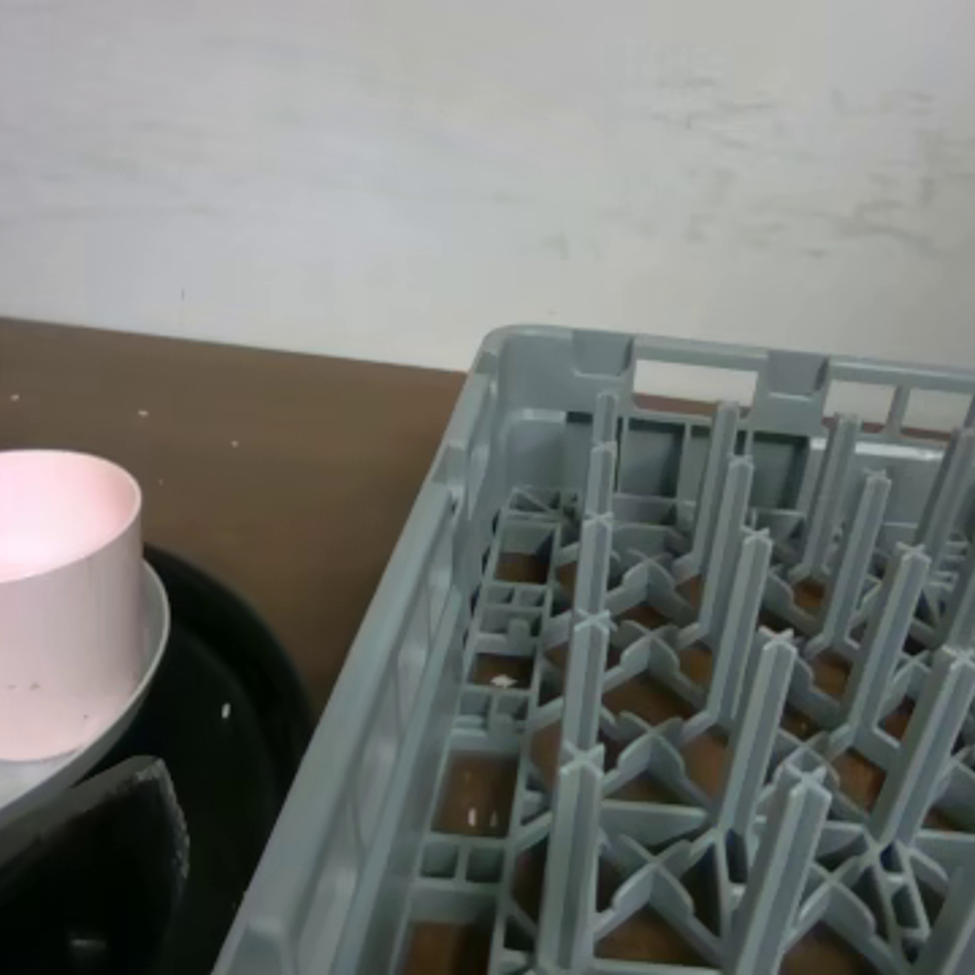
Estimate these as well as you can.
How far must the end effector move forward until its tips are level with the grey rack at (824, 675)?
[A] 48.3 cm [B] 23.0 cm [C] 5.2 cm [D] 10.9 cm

B

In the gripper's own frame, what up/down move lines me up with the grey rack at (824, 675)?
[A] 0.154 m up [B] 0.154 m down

B

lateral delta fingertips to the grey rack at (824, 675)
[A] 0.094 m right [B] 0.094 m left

A

